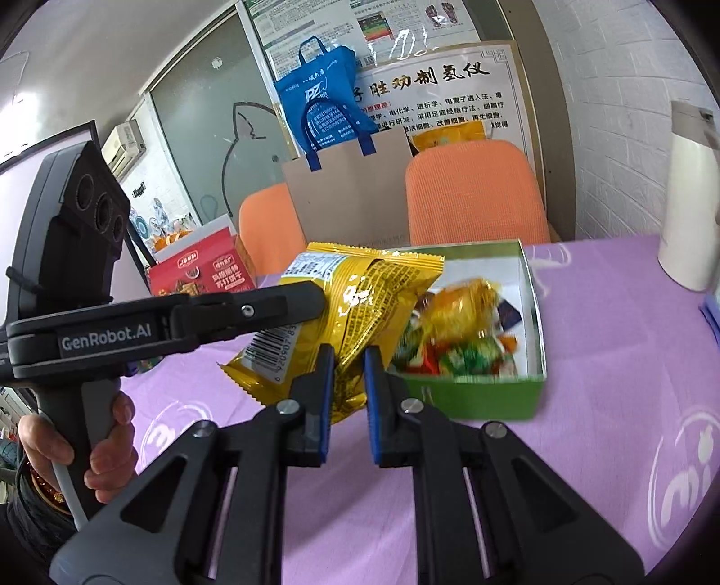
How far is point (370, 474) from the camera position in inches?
7.80

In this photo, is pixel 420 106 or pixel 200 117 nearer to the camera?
pixel 420 106

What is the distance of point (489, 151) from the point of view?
1.871 feet

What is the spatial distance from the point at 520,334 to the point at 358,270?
0.238 meters

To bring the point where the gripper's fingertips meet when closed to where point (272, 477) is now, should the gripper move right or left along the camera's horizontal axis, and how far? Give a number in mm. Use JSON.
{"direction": "left", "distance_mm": 18}

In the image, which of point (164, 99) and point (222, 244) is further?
point (164, 99)

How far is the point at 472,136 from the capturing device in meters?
0.794

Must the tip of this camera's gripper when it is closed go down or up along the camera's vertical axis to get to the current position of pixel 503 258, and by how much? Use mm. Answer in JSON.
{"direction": "up", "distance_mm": 69}

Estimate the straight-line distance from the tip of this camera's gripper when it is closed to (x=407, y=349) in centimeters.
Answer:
12.1

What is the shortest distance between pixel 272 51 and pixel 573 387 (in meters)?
1.317

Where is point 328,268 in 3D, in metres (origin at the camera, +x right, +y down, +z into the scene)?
(-0.010, -0.007, 0.141)

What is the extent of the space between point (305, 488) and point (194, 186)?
1.677 m

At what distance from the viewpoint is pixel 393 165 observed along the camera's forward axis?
751mm

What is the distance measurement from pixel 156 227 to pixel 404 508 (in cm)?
231.0

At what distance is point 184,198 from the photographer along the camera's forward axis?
148.8 centimetres

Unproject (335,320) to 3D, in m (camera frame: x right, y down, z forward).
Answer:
(-0.005, 0.017, 0.124)

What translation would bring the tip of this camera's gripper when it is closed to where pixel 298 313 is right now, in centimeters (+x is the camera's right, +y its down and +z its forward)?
(-2.3, -2.3, -1.1)

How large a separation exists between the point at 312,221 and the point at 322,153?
232 mm

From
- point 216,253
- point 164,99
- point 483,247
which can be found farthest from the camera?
point 164,99

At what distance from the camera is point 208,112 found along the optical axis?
1.089 meters

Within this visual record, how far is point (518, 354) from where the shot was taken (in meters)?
0.243

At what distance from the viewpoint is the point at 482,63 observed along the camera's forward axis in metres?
0.616

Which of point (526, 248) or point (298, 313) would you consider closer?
point (298, 313)

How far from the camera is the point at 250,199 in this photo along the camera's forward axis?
1.048 meters

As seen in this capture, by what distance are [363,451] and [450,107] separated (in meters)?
0.998

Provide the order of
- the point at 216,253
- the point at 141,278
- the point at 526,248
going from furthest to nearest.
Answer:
the point at 141,278 > the point at 216,253 > the point at 526,248

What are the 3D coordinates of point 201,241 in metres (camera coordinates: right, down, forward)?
(-0.320, -0.092, 0.543)
